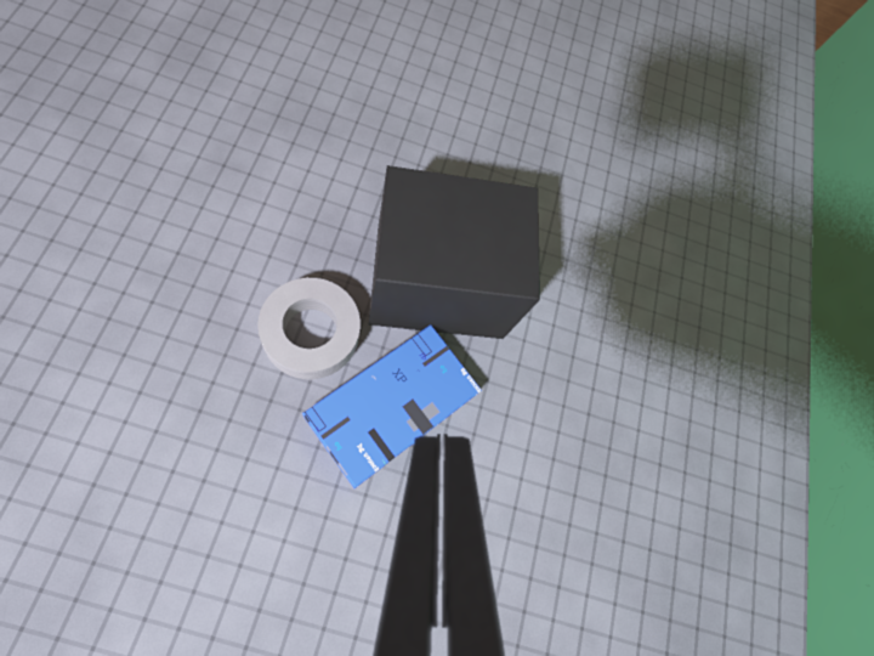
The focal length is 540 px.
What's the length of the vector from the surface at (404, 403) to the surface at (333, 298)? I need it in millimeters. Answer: 78 mm
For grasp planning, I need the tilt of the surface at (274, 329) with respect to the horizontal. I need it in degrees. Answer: 1°
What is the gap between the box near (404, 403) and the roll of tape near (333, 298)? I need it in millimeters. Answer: 12 mm
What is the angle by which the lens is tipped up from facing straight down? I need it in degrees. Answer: 22°
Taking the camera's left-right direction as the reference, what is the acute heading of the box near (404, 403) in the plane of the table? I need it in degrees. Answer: 38°
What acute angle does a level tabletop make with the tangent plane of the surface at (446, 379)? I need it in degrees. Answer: 0°
